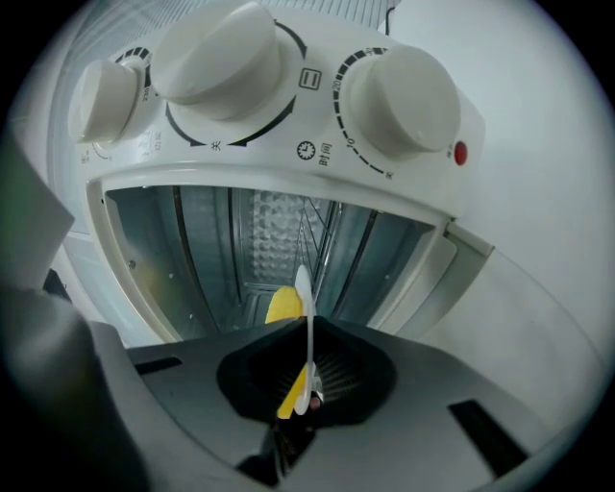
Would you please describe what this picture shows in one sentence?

A wrist or gripper camera looks into the open, lit interior of a white countertop oven with large control knobs, with yellow and white gripper fingertips in front of it.

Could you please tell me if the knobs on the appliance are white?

Yes, they are white.

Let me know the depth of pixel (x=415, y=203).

Somewhere near 0.062 m.

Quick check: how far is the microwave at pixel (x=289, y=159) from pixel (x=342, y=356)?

I'd say 0.099 m.

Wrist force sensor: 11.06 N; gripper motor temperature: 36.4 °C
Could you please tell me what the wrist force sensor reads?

11.06 N

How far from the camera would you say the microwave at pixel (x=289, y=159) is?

The microwave at pixel (x=289, y=159) sits about 0.044 m away.

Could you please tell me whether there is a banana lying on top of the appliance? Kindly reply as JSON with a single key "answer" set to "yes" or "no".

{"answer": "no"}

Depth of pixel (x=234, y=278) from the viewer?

I'd estimate 0.326 m.

